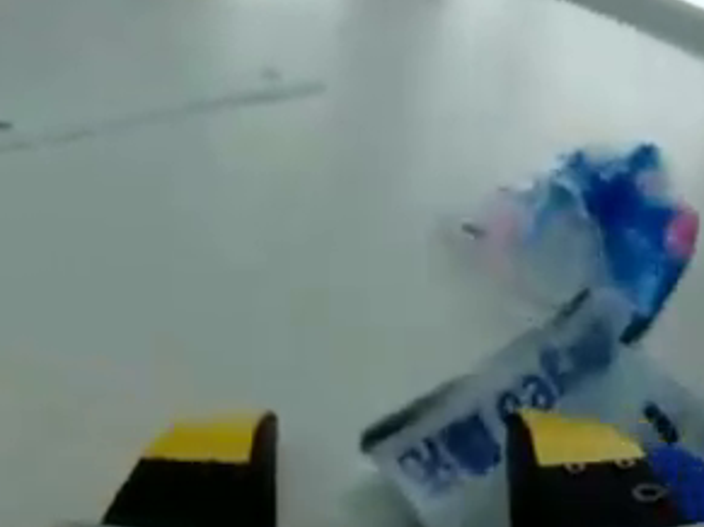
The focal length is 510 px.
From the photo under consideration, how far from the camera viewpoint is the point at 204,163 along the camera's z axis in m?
0.242

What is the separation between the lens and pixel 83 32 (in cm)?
39.0

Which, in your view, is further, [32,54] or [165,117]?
[32,54]

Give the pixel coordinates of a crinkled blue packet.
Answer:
(598, 223)

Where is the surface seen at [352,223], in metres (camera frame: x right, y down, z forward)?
(0.000, -0.017, 0.224)

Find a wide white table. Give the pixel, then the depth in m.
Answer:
(78,259), 0.173 m

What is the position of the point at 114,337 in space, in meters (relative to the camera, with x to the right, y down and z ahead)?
(-0.075, 0.025, 0.150)

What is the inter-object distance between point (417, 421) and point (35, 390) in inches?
4.27

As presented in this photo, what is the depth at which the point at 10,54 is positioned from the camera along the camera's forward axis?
1.067 ft

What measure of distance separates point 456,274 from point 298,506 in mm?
118

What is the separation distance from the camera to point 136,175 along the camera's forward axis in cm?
22.4

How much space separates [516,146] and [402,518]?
0.884ft

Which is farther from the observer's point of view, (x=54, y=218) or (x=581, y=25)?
(x=581, y=25)

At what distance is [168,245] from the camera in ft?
0.623

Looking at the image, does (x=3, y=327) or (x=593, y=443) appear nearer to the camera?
(x=593, y=443)

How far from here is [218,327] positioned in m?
0.163

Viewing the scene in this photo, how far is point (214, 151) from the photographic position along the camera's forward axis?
0.833ft

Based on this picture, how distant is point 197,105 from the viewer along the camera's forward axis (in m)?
0.295

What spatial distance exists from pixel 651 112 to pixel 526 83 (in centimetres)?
17.3
